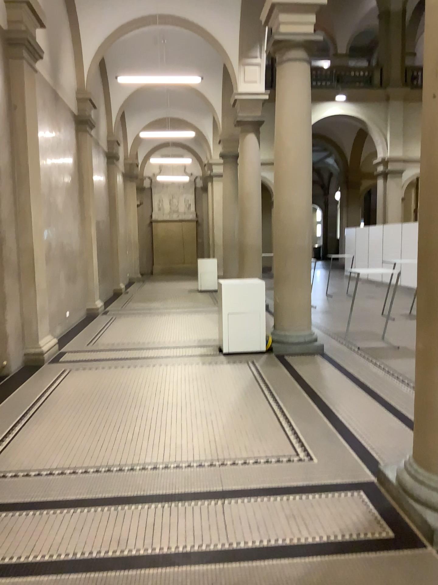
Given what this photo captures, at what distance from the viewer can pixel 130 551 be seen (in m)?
2.46

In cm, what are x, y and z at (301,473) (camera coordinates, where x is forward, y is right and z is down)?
(323, 55, 124)

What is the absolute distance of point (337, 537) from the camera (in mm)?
2523

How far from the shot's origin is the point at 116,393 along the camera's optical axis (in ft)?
16.1

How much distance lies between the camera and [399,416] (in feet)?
13.8

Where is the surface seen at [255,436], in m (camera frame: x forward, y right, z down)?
(3.83, 0.30, 1.18)

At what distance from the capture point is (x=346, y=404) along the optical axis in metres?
4.46

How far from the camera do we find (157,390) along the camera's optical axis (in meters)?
4.96

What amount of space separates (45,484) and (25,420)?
3.94 ft

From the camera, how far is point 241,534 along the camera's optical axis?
2578 mm

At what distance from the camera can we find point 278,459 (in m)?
3.44

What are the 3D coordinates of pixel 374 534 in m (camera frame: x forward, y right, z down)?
(2.52, 0.81, 1.29)

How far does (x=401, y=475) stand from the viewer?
2.83 metres

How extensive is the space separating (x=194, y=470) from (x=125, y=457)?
1.83ft

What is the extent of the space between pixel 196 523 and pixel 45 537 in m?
0.81
